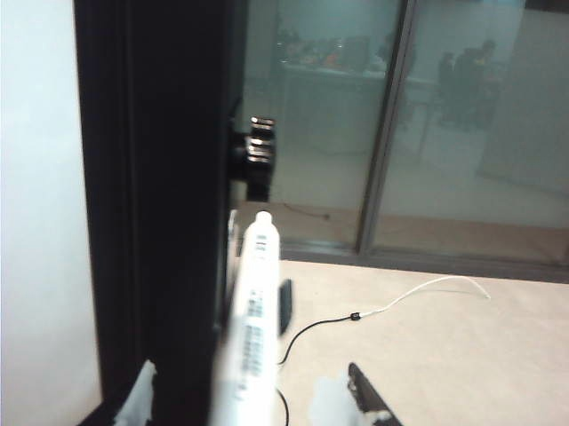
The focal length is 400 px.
What depth would a depth sensor at the camera report for point 459,343?
A: 0.9 m
B: 1.4 m
Answer: B: 1.4 m
As seen in the photo, which lies farther from the camera: point 127,395 or point 330,142?
A: point 127,395
B: point 330,142
Answer: B: point 330,142
what is distance of point 461,337 to the camera
A: 1.4 m
B: 2.6 m
Answer: A: 1.4 m
Roughly how far is point 330,142 from point 116,366 in the actual scene?
A: 3.3 m
B: 1.5 m
Answer: B: 1.5 m
What is the distance between point 461,337 and point 188,409, measured point to point?
A: 2.7 m
B: 0.9 m
C: 1.5 m
D: 4.8 m
Answer: C: 1.5 m
what is distance of point 498,74 to the camera
A: 2.7 m
B: 1.5 m
Answer: B: 1.5 m
